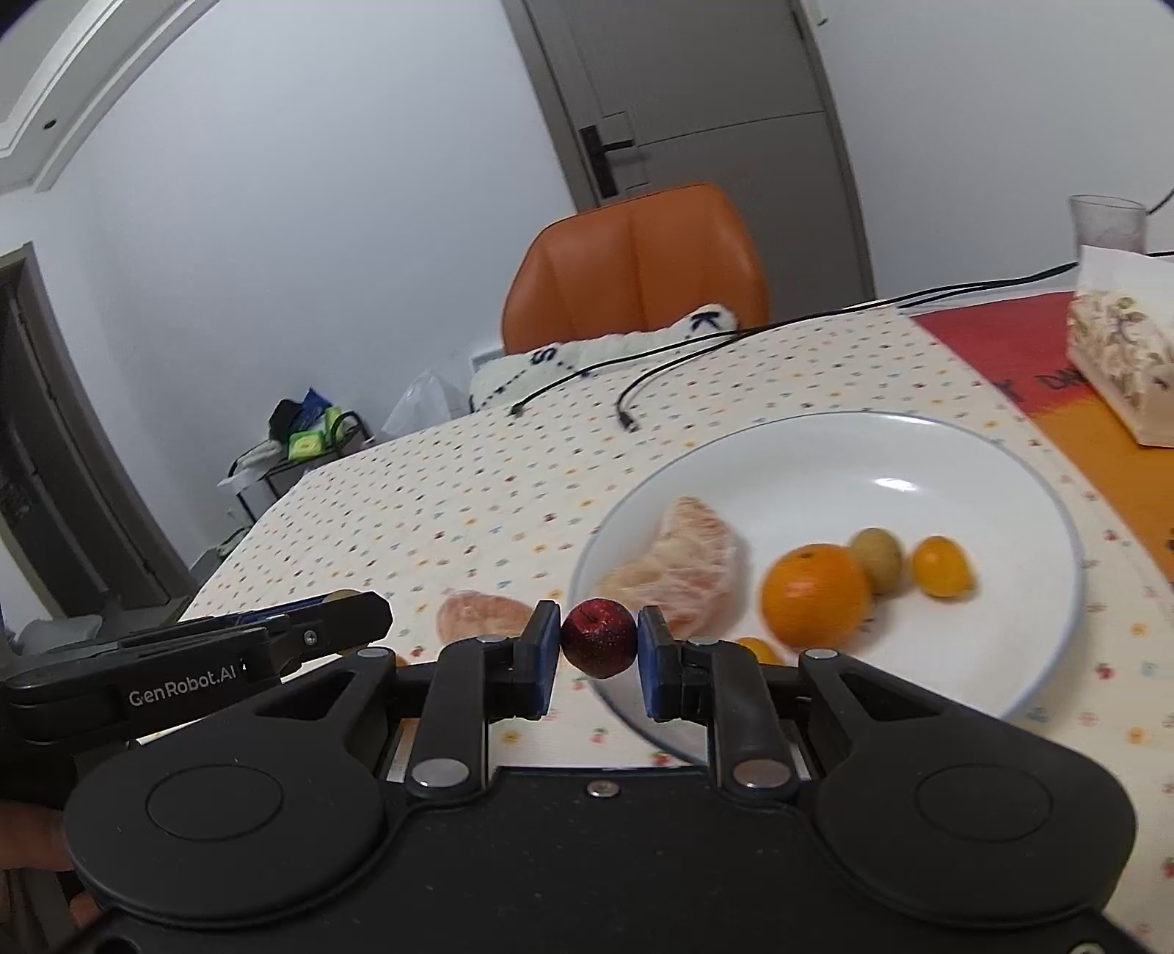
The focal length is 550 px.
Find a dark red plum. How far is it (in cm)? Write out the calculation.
Position in the image: (599, 636)
Endpoints: (599, 598), (599, 678)
Apparent span = 678 - 598 = 80 px
Actual span ~ 1.9 cm
Distance = focal length * actual span / apparent span = 550 * 1.9 / 80 = 13.1 cm
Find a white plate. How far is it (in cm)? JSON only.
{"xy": [954, 470], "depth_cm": 21.9}
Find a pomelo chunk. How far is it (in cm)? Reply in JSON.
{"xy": [678, 564], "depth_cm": 23.0}
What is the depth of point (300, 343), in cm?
177.2
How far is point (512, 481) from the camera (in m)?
0.416
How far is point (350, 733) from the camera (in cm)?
6.3
